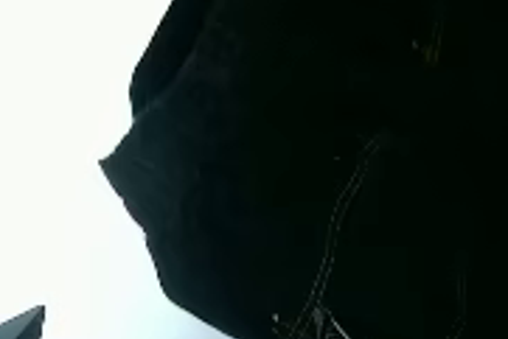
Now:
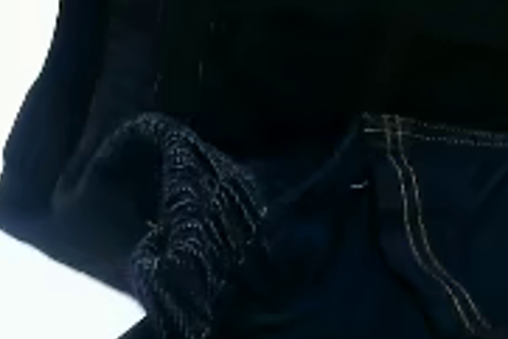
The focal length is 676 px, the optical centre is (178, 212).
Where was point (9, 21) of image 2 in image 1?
[60, 260]
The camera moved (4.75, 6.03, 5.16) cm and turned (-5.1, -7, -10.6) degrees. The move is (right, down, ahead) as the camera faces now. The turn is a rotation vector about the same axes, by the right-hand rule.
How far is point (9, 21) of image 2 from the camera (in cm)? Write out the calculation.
Same point in image 1: (60, 260)
Lens distortion: small
With the camera's turn undone = (60, 260) rotated by (5.1, 7, 10.6) degrees = (142, 185)
Shift in y = 185 − 21 = 164 px
Pixels from centre = 185 − 212 = -27 px
Depth = (focal length × move down − pixels from centre × move ahead) ÷ shift = (676 × 6.03 − (-27) × 5.16) ÷ 164 = (4076.28 − (-139.32)) ÷ 164 = 4215.6 ÷ 164 = 25.7 cm
